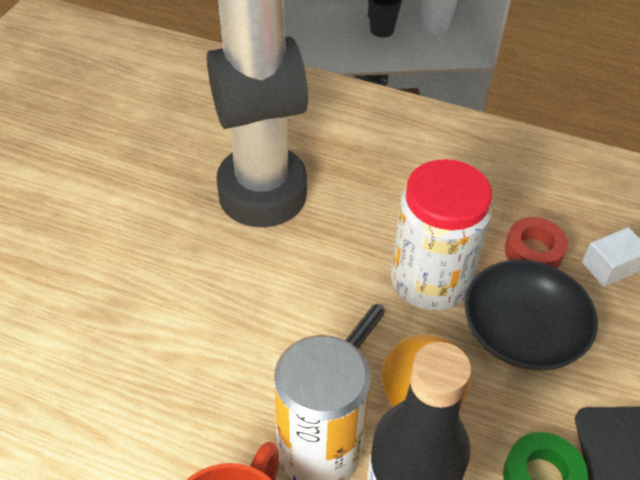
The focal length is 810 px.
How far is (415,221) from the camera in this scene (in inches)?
25.70

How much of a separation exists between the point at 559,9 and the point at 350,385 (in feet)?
7.898

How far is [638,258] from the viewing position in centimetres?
73.6

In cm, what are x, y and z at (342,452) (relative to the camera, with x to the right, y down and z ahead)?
(1.6, 15.1, 57.4)

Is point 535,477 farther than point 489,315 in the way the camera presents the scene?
No

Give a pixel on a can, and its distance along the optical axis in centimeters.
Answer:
(321, 408), 52.9 centimeters

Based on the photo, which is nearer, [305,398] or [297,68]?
[305,398]

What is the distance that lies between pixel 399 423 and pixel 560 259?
13.60 inches

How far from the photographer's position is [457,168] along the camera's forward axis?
2.190 feet

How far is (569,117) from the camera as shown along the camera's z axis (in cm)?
231.4

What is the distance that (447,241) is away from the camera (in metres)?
0.647

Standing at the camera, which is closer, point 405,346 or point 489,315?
point 405,346

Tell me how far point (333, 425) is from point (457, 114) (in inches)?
18.57

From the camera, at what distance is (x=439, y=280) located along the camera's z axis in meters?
0.687

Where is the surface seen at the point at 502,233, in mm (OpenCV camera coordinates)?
(179, -6, 789)

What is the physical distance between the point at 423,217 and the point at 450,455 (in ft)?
0.741

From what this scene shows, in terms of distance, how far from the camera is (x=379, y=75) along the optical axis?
5.361 feet

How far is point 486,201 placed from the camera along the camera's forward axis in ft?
2.114
